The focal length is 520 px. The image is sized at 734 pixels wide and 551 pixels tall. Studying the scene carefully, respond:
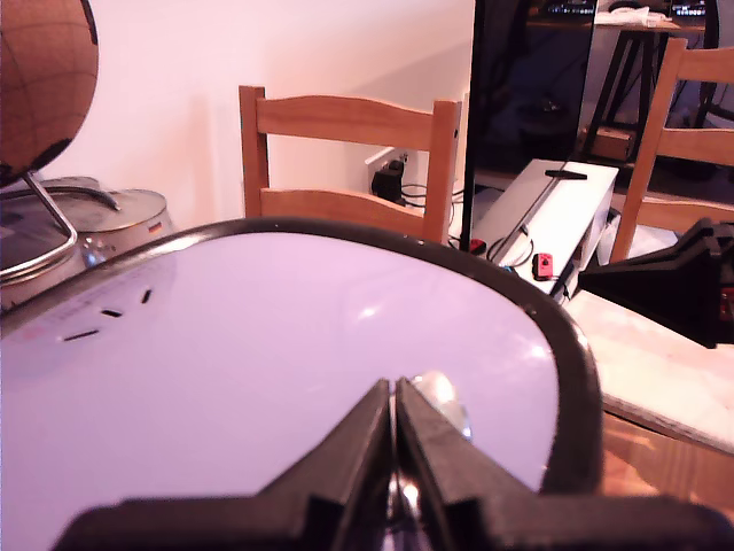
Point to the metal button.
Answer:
(442,396)

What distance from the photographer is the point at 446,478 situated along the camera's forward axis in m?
0.084

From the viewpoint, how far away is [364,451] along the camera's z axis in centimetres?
9.3

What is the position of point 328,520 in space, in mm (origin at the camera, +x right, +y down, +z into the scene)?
(-5, 31, 65)

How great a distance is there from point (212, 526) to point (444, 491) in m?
0.038

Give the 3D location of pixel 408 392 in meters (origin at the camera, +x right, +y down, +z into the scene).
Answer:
(0.009, 0.027, 0.120)

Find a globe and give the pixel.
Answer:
(40, 79)

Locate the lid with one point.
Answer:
(287, 344)

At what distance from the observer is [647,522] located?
2.07 inches

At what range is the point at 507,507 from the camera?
0.181ft

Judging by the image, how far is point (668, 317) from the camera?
33.3cm

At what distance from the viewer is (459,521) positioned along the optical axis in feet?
0.220

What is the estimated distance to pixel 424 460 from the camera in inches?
3.52

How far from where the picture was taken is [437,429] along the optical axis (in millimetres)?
101

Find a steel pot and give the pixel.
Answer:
(103, 219)

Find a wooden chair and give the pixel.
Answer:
[344, 149]

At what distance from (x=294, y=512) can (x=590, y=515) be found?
31mm
